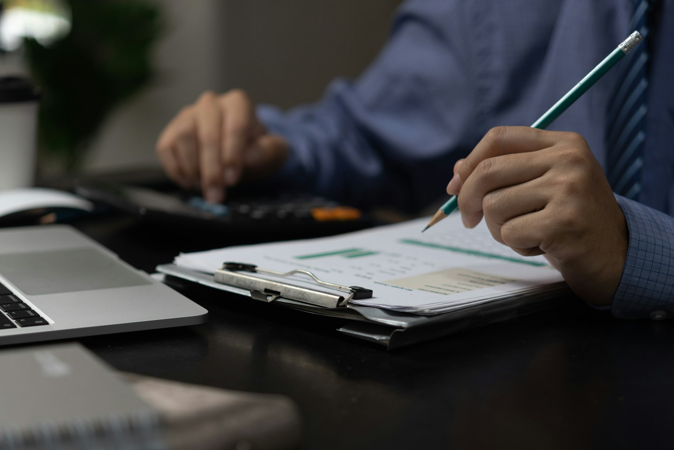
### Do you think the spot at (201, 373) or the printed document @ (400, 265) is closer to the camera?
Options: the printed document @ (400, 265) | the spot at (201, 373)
the spot at (201, 373)

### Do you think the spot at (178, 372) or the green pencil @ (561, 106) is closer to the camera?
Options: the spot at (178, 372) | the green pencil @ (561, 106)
the spot at (178, 372)

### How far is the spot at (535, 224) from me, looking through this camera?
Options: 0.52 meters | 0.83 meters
0.52 meters

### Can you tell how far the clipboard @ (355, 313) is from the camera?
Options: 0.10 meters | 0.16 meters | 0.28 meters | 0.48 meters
0.48 meters

